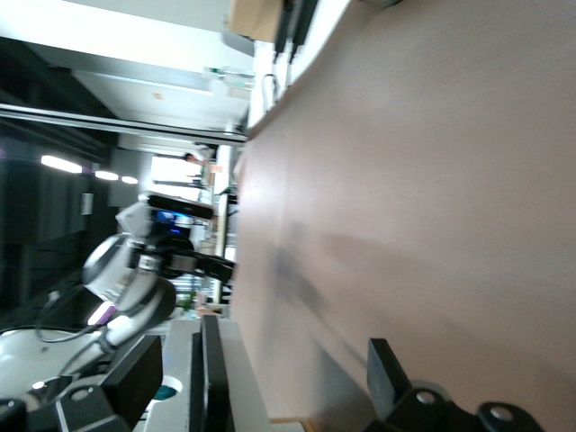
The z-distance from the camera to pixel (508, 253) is 7in.
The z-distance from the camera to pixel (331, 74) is 19in.
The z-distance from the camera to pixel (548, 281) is 7in.
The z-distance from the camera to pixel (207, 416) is 8in.
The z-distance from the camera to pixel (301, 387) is 20in.
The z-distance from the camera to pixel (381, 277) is 13in.
